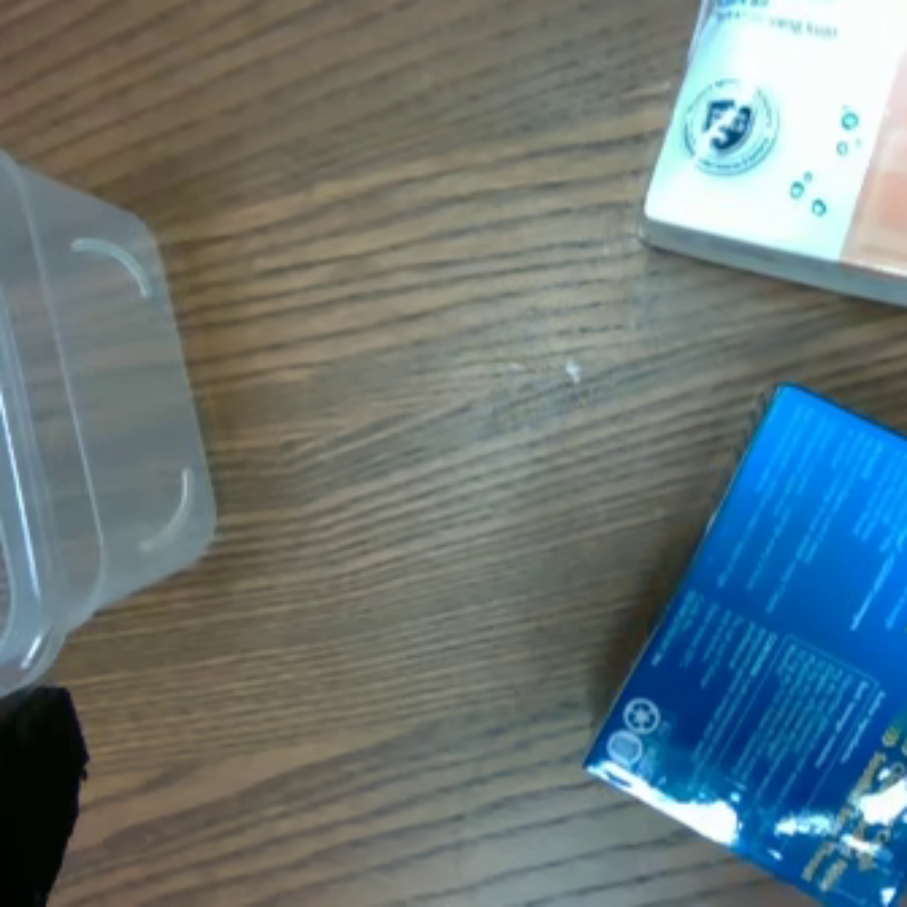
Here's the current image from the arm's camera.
(1) What forward distance along the gripper's pointing direction separates the fingertips from the white plaster box at pixel (859, 82)? Answer in a sentence.
Solution: Projected onto the approach axis, the distance from the fingertips to the white plaster box at pixel (859, 82) comes to 14 centimeters.
(2) Please state the horizontal and vertical adjustment that aligns the gripper's axis with the white plaster box at pixel (859, 82). Answer in a sentence.
Solution: For a straight-on approach to the white plaster box at pixel (859, 82), shift the end effector 8 centimeters right and 6 centimeters up.
(3) In 3D, how far are the fingertips from the blue box at pixel (846, 651)? Answer in a sentence.
Solution: Measured from the fingertips, the blue box at pixel (846, 651) is 15 centimeters away.
